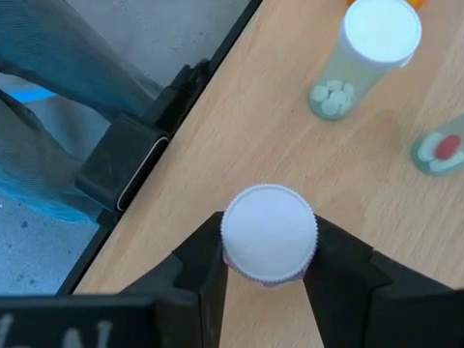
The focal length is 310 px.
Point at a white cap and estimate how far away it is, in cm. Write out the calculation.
Location: (270, 230)
Opposite edges: (269, 185), (269, 282)
Size in pixels = 282 − 185 = 97 px
True size ≈ 2.6 cm
Depth = focal length × true size / size in pixels = 310 × 2.6 / 97 = 8.3 cm
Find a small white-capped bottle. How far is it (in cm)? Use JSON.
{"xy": [379, 35], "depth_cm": 10.4}
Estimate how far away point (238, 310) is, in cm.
14.6
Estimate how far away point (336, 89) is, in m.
0.138
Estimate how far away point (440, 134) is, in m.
0.147
